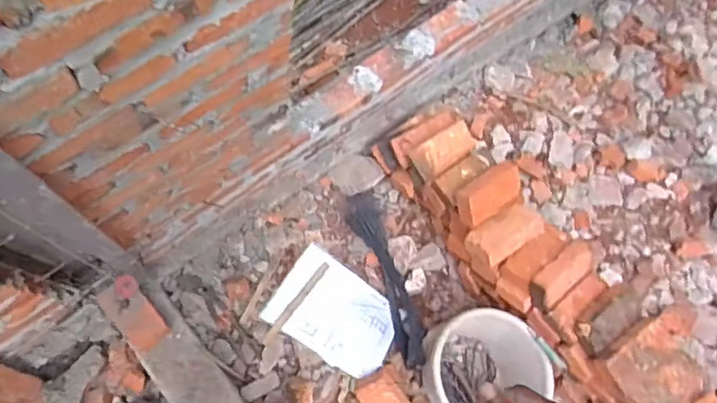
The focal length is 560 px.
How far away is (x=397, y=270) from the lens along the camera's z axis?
1.394 m

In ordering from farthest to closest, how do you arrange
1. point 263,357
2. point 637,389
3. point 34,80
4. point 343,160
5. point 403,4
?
point 403,4 → point 343,160 → point 263,357 → point 637,389 → point 34,80

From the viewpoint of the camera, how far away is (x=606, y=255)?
149.2 cm

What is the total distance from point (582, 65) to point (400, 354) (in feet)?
3.286

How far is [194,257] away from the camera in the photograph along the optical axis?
1.341 metres

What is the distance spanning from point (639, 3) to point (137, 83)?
64.40 inches

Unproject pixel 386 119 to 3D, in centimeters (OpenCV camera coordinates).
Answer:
(7.4, -21.4, 146.0)

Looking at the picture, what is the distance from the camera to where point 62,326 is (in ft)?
3.979

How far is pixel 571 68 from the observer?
1660mm

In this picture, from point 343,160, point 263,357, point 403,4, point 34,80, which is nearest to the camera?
point 34,80

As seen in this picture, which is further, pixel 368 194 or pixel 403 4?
pixel 403 4

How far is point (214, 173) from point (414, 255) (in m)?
0.562

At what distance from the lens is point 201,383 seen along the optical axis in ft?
4.055

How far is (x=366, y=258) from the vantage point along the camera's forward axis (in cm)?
140.3

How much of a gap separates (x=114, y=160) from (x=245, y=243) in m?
0.599

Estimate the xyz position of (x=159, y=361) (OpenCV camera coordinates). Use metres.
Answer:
(-0.437, 0.351, 1.229)

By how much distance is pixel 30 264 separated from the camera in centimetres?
101.7

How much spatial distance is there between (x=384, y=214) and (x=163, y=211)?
568 mm

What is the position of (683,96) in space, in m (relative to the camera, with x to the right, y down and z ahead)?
(0.956, -0.308, 1.652)

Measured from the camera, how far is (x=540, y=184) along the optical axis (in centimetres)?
152.2

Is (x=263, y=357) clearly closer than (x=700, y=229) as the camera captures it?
Yes

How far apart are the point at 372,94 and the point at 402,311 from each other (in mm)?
526

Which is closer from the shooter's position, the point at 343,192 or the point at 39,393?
the point at 39,393
